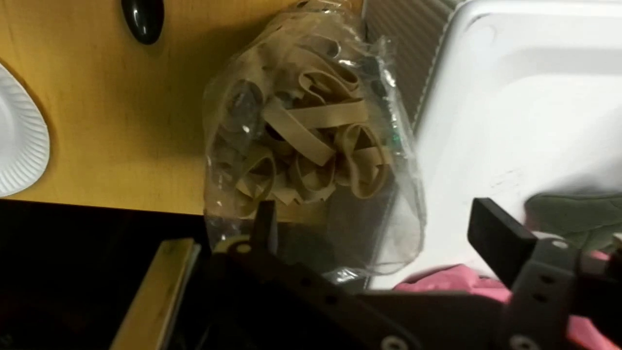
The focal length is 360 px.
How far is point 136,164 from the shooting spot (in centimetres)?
42.0

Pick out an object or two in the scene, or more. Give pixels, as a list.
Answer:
- rubber bands [300,134]

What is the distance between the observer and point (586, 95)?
0.753 feet

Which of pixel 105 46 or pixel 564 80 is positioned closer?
pixel 564 80

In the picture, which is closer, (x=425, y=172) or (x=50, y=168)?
(x=425, y=172)

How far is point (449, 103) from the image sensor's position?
0.216m

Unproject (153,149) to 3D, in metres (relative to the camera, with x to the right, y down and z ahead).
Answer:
(-0.179, -0.030, 0.408)

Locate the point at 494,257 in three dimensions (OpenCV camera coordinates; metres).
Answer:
(0.070, 0.031, 0.135)

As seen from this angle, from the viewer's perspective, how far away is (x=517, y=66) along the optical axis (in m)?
0.208

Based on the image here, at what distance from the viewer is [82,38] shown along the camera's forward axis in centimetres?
32.7

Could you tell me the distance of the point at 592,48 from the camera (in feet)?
0.668

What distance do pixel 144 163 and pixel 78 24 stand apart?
15.8 cm

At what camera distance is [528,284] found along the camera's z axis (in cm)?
8.7

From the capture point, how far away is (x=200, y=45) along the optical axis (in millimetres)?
338

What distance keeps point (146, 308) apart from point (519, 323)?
8.4 centimetres

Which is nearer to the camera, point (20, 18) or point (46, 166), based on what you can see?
point (20, 18)

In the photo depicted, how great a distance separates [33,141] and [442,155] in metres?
0.411

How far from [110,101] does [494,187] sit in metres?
0.371
